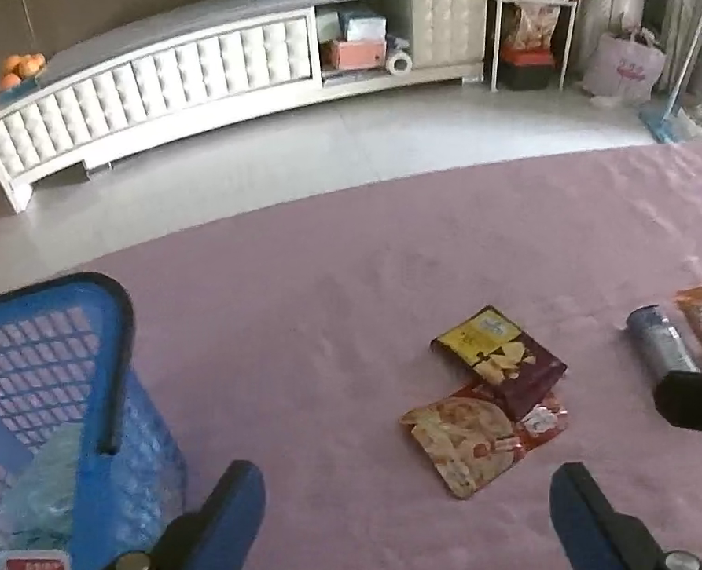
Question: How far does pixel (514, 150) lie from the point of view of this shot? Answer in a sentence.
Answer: The depth of pixel (514, 150) is 1.28 m.

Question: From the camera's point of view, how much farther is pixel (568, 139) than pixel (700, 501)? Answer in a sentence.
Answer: The depth of pixel (568, 139) minus the depth of pixel (700, 501) comes out to 1.12 m.

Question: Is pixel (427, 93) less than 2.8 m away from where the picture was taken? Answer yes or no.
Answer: Yes

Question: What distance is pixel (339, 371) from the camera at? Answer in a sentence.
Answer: Relative to the camera, pixel (339, 371) sits at a depth of 0.30 m.

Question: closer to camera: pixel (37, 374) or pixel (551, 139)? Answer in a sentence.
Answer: The nearer to the camera, of pixel (37, 374) and pixel (551, 139), is pixel (37, 374).

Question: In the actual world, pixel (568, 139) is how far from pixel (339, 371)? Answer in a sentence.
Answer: The straight-line distance between pixel (568, 139) and pixel (339, 371) is 1.32 m.

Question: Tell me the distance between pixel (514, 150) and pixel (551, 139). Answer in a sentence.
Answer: The actual distance between pixel (514, 150) and pixel (551, 139) is close to 0.15 m.

